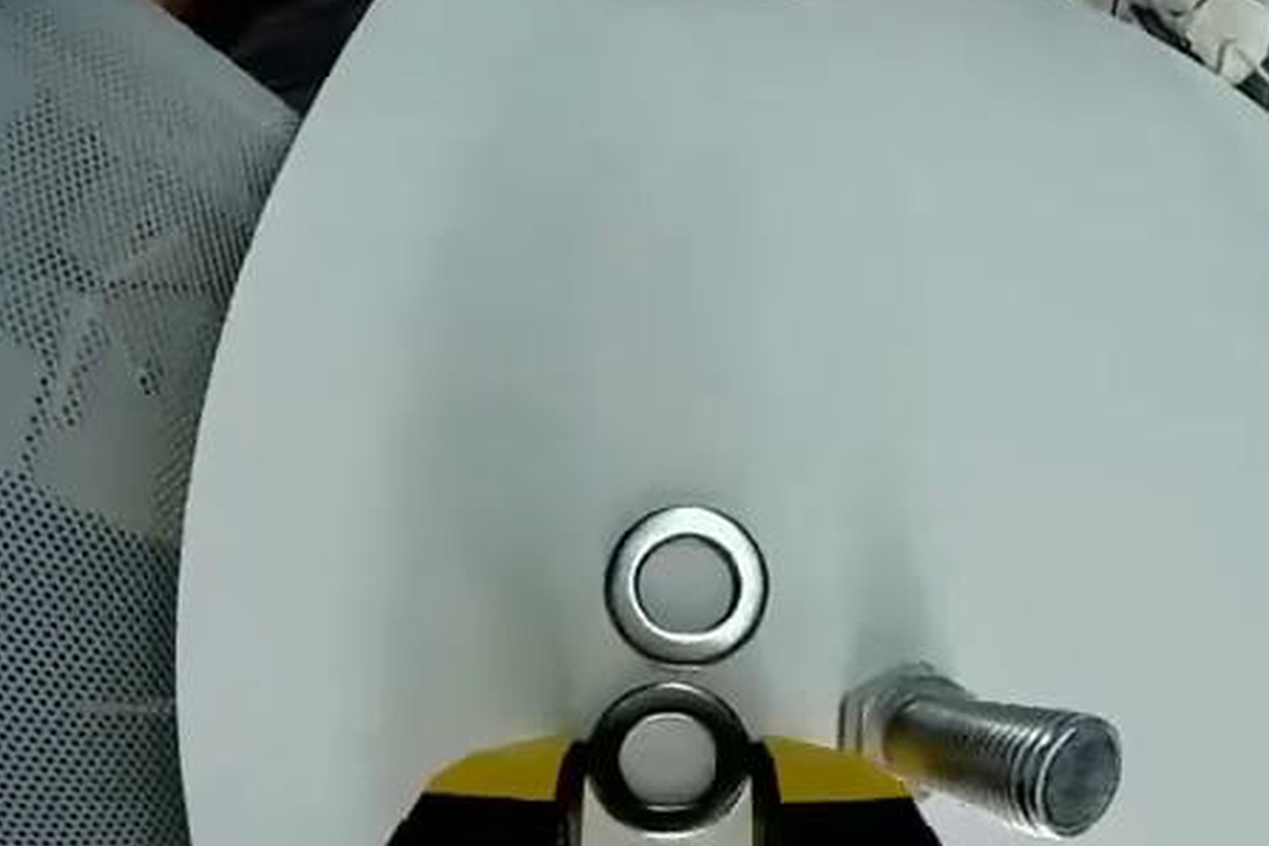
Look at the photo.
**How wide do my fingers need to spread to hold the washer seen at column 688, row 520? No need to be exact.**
Just about 4 centimeters.

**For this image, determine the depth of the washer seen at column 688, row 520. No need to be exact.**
I'd say 14 centimeters.

